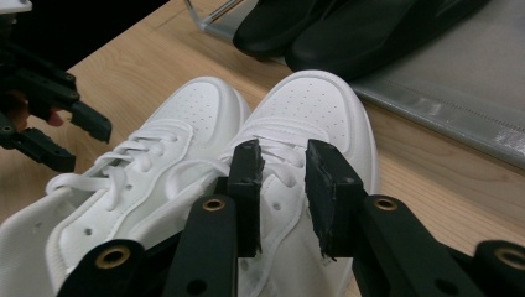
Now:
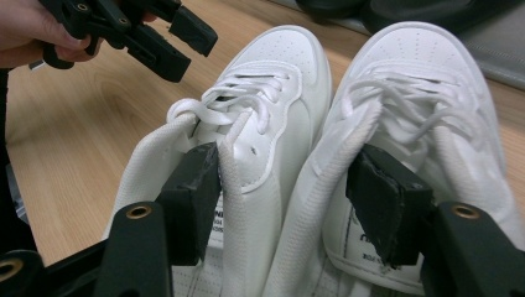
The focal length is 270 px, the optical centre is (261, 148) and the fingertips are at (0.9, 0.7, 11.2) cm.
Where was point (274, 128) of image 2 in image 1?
[129, 200]
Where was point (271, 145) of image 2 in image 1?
[119, 219]
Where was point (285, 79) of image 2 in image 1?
[172, 142]
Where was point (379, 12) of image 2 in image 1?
[298, 55]
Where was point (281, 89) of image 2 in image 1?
[162, 154]
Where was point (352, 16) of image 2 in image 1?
[284, 55]
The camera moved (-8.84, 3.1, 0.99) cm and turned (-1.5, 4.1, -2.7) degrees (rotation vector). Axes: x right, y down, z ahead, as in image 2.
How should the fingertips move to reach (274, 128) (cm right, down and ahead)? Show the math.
In image 1: (129, 200)
Lens distortion: small
Corrected for the turn = (129, 200) rotated by (1.5, -4.1, 2.7) degrees = (103, 188)
Disparity in x = 103 - 274 = -171 px
Pixels from centre = 103 - 261 = -158 px
Depth = (focal length * move right - pixels from centre * move ahead) / disparity = (270 * (-8.84) - (-158) * 0.99) / (-171) = (-2386.8 - (-156.42)) / (-171) = -2230.38 / (-171) = 13.0 cm
Right of the camera = (x - centre x) * depth / focal length = (274 - 261) * 13.0 / 270 = 0.6 cm
Down from the camera = (y - centre y) * depth / focal length = (128 - 148) * 13.0 / 270 = -1.0 cm
Offset = (right, down, depth) - fingertips = (0.6, -1.0, 13.0) - (0.9, 0.7, 11.2) = (-0.3, -1.7, 1.8) cm
Would closing now pinch that exact spot? no
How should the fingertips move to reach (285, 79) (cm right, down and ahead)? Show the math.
In image 1: (172, 142)
Lens distortion: small
Corrected for the turn = (172, 142) rotated by (1.5, -4.1, 2.7) degrees = (150, 130)
Disparity in x = 150 - 285 = -135 px
Pixels from centre = 150 - 261 = -111 px
Depth = (focal length * move right - pixels from centre * move ahead) / disparity = (270 * (-8.84) - (-111) * 0.99) / (-135) = (-2386.8 - (-109.89)) / (-135) = -2276.91 / (-135) = 16.9 cm
Right of the camera = (x - centre x) * depth / focal length = (285 - 261) * 16.9 / 270 = 1.5 cm
Down from the camera = (y - centre y) * depth / focal length = (79 - 148) * 16.9 / 270 = -4.3 cm
Offset = (right, down, depth) - fingertips = (1.5, -4.3, 16.9) - (0.9, 0.7, 11.2) = (0.6, -5.0, 5.7) cm
Would closing now pinch that exact spot? no
